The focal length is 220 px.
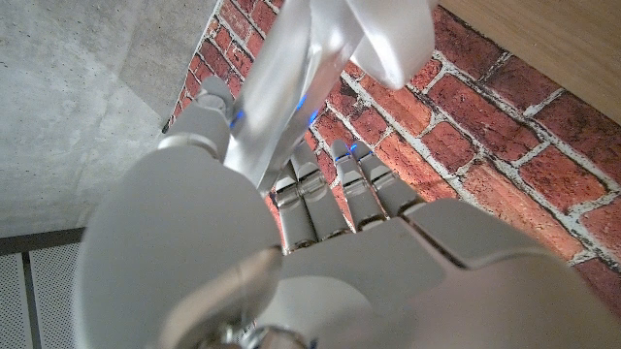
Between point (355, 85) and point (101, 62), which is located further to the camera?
point (101, 62)

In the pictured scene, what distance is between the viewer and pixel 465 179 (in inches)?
15.43

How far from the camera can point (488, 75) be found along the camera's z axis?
1.261 feet

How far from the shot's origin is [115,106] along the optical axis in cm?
82.6

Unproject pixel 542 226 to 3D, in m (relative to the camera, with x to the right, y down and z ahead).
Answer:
(0.372, 0.067, 0.339)

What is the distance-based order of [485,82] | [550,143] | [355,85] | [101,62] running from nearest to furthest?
1. [550,143]
2. [485,82]
3. [355,85]
4. [101,62]

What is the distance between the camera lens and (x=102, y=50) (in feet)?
2.259

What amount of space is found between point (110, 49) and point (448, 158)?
101.1 centimetres

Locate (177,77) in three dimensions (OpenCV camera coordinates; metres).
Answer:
(-0.522, -0.385, 0.875)

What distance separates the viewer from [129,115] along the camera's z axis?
2.895 ft

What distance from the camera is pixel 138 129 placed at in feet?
3.102

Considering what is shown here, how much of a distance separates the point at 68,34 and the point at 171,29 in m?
0.269

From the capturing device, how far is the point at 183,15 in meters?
0.743

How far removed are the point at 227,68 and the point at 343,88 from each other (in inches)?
17.75

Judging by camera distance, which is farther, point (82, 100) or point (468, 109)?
point (82, 100)

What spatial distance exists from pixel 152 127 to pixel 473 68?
3.796ft

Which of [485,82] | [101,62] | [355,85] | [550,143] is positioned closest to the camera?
[550,143]

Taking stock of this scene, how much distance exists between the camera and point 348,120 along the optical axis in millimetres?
524

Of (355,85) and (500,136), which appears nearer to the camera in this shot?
(500,136)

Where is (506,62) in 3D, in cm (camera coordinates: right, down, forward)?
(34.5, -18.7, 37.2)

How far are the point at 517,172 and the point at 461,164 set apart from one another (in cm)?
7.7

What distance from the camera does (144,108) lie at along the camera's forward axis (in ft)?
2.921

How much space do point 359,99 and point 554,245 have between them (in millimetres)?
412
